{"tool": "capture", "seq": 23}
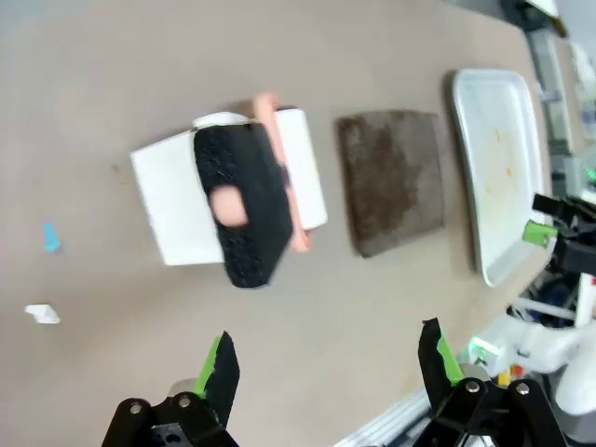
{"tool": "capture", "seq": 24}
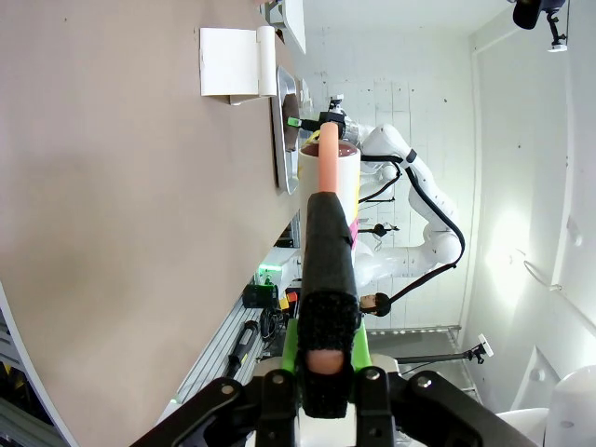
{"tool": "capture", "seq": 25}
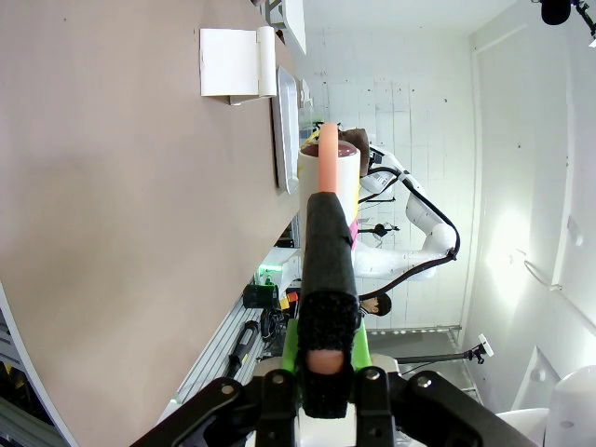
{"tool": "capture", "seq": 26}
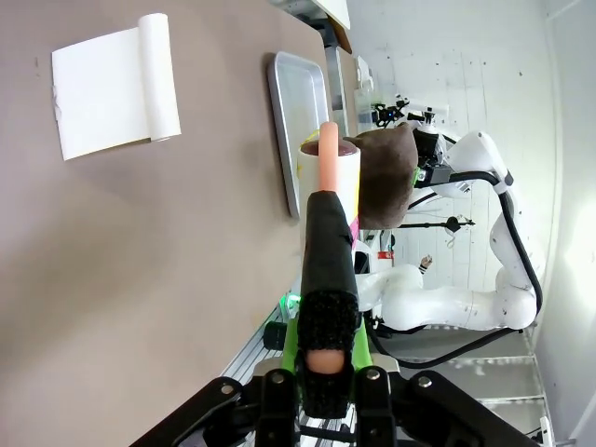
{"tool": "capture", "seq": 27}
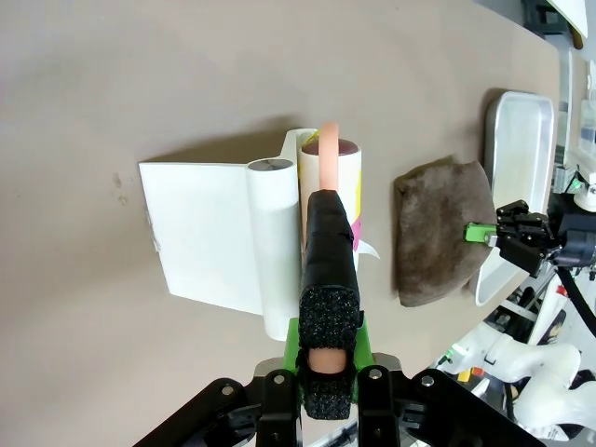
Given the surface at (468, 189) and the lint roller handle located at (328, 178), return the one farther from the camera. The surface at (468, 189)
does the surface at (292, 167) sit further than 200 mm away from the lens No
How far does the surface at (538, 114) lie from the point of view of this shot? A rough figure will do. 522 mm
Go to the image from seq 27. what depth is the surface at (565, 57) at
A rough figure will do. 1122 mm
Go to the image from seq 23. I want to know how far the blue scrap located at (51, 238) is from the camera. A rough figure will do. 236 mm
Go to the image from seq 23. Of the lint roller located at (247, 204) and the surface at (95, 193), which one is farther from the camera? The surface at (95, 193)
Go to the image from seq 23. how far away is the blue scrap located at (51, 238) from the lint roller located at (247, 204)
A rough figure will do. 204 mm
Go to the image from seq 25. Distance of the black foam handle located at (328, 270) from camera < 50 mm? No
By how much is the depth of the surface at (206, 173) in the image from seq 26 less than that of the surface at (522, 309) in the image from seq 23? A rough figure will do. 1388 mm
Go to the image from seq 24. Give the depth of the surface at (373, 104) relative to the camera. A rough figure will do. 3648 mm
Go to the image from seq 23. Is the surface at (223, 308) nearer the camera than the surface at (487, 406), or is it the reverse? The surface at (487, 406)
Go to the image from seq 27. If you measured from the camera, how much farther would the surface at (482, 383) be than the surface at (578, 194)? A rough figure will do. 730 mm
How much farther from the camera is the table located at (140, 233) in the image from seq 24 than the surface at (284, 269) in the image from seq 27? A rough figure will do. 124 mm
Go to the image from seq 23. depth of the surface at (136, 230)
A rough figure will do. 274 mm
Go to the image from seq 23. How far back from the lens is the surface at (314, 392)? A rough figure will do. 387 mm
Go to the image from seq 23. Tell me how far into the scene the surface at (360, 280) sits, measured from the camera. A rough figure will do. 401 mm
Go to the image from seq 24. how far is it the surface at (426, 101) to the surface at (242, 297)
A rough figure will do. 3422 mm
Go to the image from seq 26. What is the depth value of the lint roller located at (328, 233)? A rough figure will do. 136 mm
